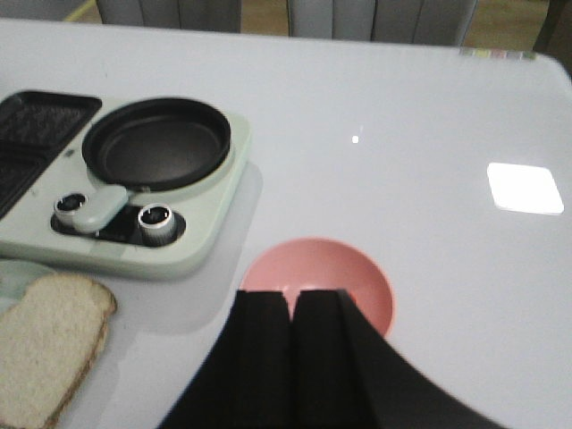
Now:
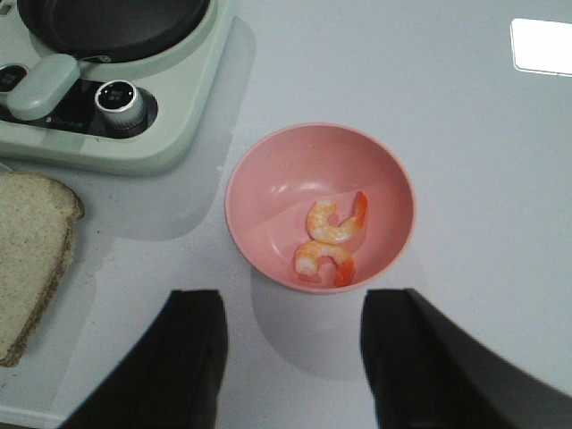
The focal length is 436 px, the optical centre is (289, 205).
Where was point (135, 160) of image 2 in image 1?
[164, 264]
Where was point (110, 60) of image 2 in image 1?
[149, 190]
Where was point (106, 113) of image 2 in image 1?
[145, 229]
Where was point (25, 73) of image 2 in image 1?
[84, 199]
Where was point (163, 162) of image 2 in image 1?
[186, 267]
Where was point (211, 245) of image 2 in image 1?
hidden
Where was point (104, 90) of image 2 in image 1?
[146, 212]
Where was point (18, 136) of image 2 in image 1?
[73, 245]
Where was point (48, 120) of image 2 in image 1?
[97, 234]
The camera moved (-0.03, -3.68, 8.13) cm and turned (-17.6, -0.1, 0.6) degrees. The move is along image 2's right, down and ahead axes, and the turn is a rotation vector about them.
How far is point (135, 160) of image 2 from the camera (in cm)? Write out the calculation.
Same point in image 1: (164, 264)
Lens distortion: small
Without the rotation = (164, 264) rotated by (17.6, 0.1, -0.6) degrees = (164, 130)
Shift in y = 130 - 160 = -30 px
Pixels from centre = 130 - 205 = -75 px
Depth = (focal length · move down - pixels from centre · move ahead) / shift = (436 · (-3.68) - (-75) · 8.13) / (-30) = (-1604.48 - (-609.75)) / (-30) = -994.73 / (-30) = 33.2 cm
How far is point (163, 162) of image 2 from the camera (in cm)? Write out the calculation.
Same point in image 1: (186, 267)
Lens distortion: small
Without the rotation = (186, 267) rotated by (17.6, 0.1, -0.6) degrees = (186, 133)
Shift in y = 133 - 162 = -29 px
Pixels from centre = 133 - 205 = -72 px
Depth = (focal length · move down - pixels from centre · move ahead) / shift = (436 · (-3.68) - (-72) · 8.13) / (-29) = (-1604.48 - (-585.36)) / (-29) = -1019.12 / (-29) = 35.1 cm
